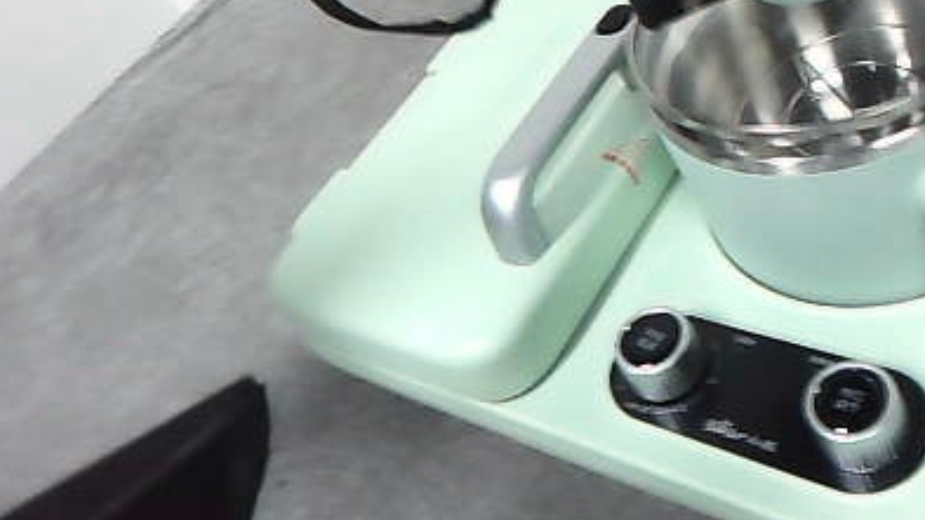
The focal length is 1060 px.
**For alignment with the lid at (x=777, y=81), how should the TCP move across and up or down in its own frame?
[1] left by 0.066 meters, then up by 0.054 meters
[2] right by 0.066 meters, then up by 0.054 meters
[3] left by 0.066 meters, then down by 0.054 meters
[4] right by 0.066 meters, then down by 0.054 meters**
4

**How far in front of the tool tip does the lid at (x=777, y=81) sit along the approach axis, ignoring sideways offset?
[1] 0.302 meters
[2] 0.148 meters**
1

